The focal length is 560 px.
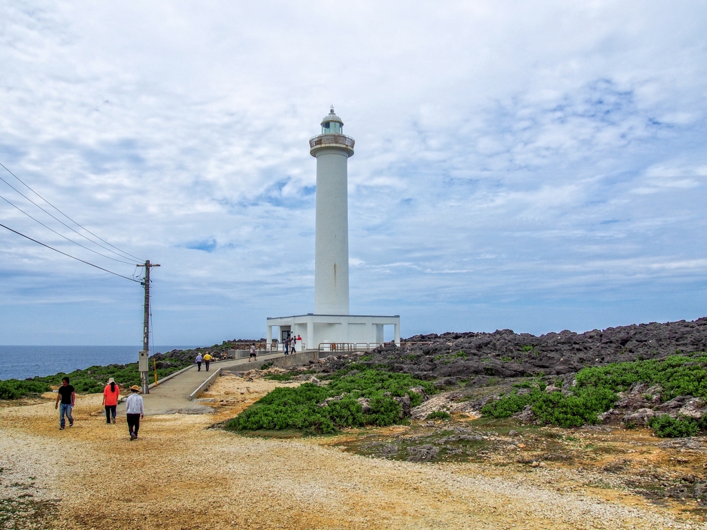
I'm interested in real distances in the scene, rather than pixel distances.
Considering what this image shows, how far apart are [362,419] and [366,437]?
1556mm

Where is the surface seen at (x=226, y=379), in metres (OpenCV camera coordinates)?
(-6.35, 5.76, 27.92)

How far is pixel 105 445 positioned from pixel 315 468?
558 cm

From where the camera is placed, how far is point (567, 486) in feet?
27.6

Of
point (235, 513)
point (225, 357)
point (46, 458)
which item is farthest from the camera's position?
point (225, 357)

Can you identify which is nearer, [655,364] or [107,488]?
[107,488]

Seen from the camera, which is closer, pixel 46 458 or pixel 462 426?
pixel 46 458

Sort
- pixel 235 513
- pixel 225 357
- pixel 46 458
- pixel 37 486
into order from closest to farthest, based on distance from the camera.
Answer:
pixel 235 513, pixel 37 486, pixel 46 458, pixel 225 357

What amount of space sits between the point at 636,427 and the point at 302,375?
1974cm

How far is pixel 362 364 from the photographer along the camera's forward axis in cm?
2933

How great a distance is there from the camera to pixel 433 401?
16875mm

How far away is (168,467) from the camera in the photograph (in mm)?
10211

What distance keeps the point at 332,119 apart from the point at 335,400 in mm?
30348

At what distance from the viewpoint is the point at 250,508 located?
306 inches

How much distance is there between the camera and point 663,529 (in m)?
6.59

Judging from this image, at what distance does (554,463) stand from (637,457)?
1.49 meters

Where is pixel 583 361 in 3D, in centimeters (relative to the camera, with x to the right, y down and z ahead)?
(1009, 423, 2448)

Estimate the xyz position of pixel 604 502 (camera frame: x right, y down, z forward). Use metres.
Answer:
(3.43, 3.25, 7.62)

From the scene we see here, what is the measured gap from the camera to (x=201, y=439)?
12969 millimetres

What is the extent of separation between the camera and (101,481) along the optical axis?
930cm

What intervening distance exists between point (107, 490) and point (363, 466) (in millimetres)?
4216

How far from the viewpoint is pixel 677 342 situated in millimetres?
25078
